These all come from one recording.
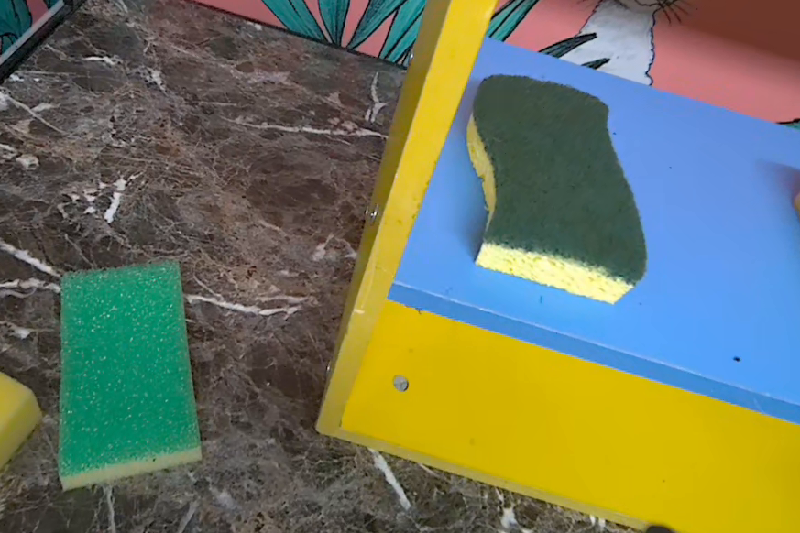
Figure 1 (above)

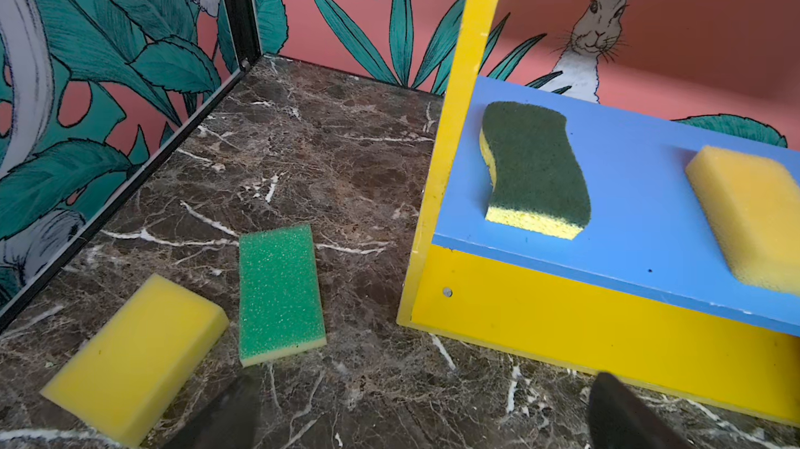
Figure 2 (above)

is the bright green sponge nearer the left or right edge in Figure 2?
left

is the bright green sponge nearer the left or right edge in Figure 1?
left

